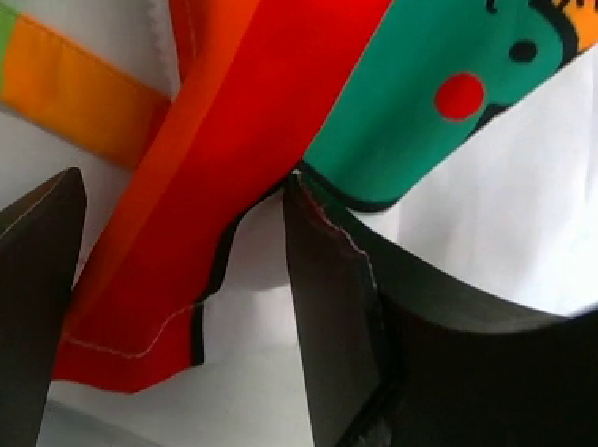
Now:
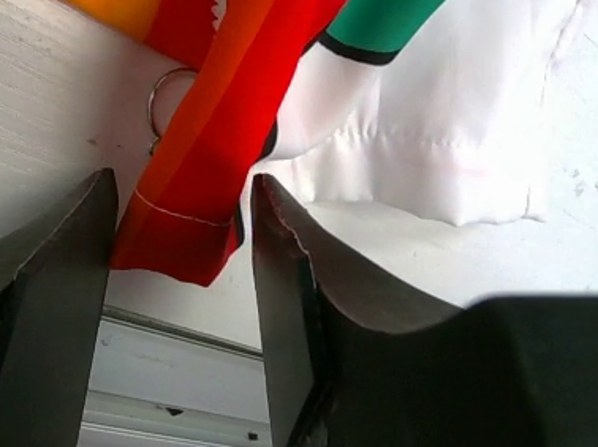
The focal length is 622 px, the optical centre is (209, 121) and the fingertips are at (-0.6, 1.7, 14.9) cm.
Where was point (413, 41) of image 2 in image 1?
[413, 195]
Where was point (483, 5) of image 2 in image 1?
[519, 154]
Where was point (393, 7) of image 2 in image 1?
[383, 155]
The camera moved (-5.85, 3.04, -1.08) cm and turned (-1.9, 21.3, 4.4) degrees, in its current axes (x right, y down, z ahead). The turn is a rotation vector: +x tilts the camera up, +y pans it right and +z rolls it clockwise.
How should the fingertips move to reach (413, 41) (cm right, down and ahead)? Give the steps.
In image 1: (413, 195)
Lens distortion: small
With the camera's turn undone = (413, 195) rotated by (1.9, -21.3, -4.4) degrees = (179, 164)
Shift in x = 179 − 413 = -234 px
Pixels from centre = 179 − 209 = -30 px
Depth = (focal length × move right − pixels from centre × move ahead) / shift = (622 × (-5.85) − (-30) × (-1.08)) / (-234) = (-3638.7 − 32.4) / (-234) = -3671.1 / (-234) = 15.7 cm
Right of the camera = (x − centre x) × depth / focal length = (413 − 209) × 15.7 / 622 = 5.1 cm
Down from the camera = (y − centre y) × depth / focal length = (41 − 121) × 15.7 / 622 = -2.0 cm
Offset = (right, down, depth) − fingertips = (5.1, -2.0, 15.7) − (-0.6, 1.7, 14.9) = (5.7, -3.7, 0.8) cm
Between the fingers? no
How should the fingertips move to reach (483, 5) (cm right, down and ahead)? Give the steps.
In image 1: (519, 154)
Lens distortion: small
With the camera's turn undone = (519, 154) rotated by (1.9, -21.3, -4.4) degrees = (266, 118)
Shift in x = 266 − 483 = -217 px
Pixels from centre = 266 − 209 = 57 px
Depth = (focal length × move right − pixels from centre × move ahead) / shift = (622 × (-5.85) − 57 × (-1.08)) / (-217) = (-3638.7 − (-61.56)) / (-217) = -3577.14 / (-217) = 16.5 cm
Right of the camera = (x − centre x) × depth / focal length = (483 − 209) × 16.5 / 622 = 7.3 cm
Down from the camera = (y − centre y) × depth / focal length = (5 − 121) × 16.5 / 622 = -3.1 cm
Offset = (right, down, depth) − fingertips = (7.3, -3.1, 16.5) − (-0.6, 1.7, 14.9) = (7.9, -4.8, 1.6) cm
Between the fingers? no
